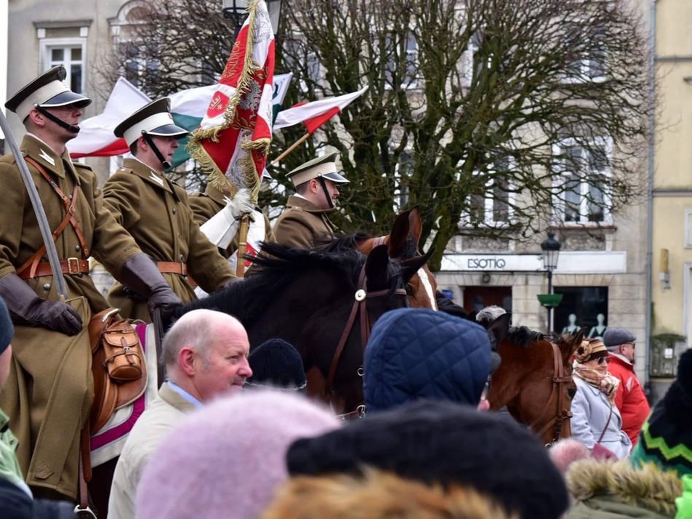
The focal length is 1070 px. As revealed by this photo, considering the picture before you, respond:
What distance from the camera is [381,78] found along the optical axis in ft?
65.1

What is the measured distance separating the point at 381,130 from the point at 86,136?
890 centimetres

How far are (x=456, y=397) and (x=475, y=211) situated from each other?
1731 centimetres

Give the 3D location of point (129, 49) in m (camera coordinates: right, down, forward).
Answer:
(-4.49, -4.34, 22.27)

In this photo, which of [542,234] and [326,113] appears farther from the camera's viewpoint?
[542,234]

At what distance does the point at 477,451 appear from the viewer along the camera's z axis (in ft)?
4.15

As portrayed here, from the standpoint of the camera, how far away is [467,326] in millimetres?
2495

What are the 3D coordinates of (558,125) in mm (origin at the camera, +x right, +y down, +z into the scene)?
(4507, -2843, 22598)

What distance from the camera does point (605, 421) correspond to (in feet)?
26.0

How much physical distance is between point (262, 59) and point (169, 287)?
125 inches

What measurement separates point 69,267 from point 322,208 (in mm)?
2464

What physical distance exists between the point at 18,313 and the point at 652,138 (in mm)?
22326

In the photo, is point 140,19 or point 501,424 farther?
point 140,19

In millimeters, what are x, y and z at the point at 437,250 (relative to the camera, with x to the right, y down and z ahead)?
(1624, -160, 18876)

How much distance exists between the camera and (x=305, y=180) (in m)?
7.61

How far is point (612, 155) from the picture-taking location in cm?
2408

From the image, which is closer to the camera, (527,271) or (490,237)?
(490,237)

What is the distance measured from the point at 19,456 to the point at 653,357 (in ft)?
79.6

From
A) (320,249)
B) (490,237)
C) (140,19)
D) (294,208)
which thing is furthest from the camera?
(140,19)

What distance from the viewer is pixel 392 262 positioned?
5.00 m

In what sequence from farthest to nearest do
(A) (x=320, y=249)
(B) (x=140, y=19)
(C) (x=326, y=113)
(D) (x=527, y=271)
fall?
(D) (x=527, y=271) > (B) (x=140, y=19) > (C) (x=326, y=113) > (A) (x=320, y=249)

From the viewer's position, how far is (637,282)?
27907mm

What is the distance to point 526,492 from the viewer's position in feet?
4.14
